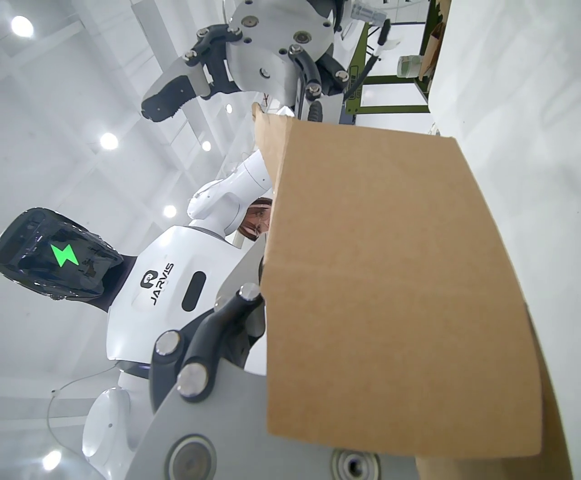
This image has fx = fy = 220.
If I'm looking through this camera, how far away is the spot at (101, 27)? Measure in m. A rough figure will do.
Maybe 2.64 meters.
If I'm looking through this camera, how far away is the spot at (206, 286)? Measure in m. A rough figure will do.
Maybe 0.38 meters.
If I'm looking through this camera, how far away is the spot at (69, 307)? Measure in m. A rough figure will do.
Maybe 2.85 meters.
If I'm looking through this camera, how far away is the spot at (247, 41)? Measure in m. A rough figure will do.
Maybe 0.14 meters.
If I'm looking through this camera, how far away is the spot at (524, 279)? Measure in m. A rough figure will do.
Maybe 0.22 meters.
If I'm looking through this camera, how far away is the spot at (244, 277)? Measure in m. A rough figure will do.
Maybe 0.10 meters.
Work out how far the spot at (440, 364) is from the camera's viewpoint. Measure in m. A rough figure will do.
About 0.05 meters from the camera.
